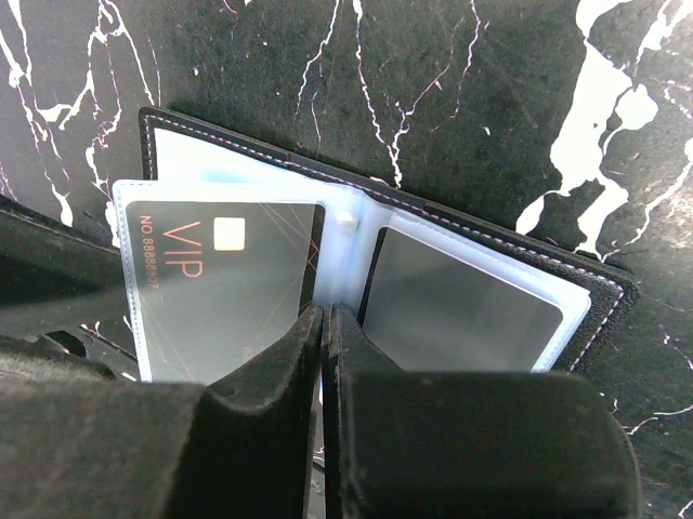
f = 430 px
The distance from the camera to the spot at pixel (103, 16) is 13.9 cm.
The distance from the camera to the spot at pixel (644, 348) is 11.3 cm.
The distance from the camera to the spot at pixel (504, 293) is 11.3 cm.
The distance from the camera to the spot at pixel (572, 160) is 10.0 cm.
